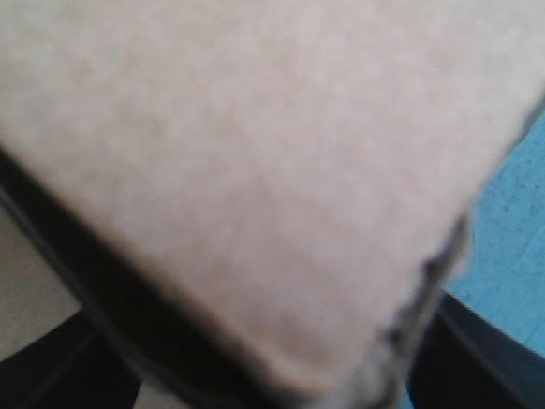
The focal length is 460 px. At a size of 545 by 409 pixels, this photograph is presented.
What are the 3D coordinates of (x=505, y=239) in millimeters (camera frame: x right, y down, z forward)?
(115, 17, 232)

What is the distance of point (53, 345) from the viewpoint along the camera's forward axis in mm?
85

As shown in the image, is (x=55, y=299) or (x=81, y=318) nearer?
(x=81, y=318)

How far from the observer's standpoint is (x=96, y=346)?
0.089m

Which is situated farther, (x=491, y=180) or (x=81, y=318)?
(x=491, y=180)

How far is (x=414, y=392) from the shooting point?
0.110 metres

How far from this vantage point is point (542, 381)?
75 millimetres

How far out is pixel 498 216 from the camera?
23.7cm

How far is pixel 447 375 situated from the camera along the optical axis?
9.4 cm

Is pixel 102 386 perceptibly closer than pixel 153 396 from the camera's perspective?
Yes

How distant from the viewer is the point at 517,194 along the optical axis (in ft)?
0.786

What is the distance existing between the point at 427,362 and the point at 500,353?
0.079ft

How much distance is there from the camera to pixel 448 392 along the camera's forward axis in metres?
0.094

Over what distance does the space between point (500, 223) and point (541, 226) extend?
1.9 cm

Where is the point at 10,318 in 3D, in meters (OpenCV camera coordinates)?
(-0.132, 0.058, 0.237)

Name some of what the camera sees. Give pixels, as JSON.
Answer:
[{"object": "box", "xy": [250, 167]}]

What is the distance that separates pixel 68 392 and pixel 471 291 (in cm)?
19.6

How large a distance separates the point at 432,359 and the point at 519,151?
185 mm
